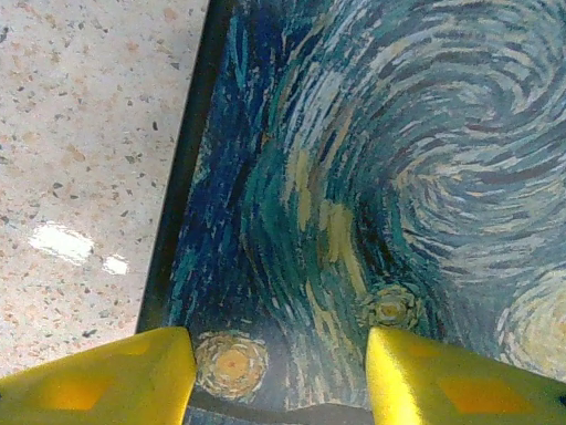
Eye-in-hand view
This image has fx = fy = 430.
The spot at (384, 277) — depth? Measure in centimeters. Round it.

about 12 cm

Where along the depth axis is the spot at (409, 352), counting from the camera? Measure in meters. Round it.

about 0.08 m

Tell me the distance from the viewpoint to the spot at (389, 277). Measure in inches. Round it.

about 5 in

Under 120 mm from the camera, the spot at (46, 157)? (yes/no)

no

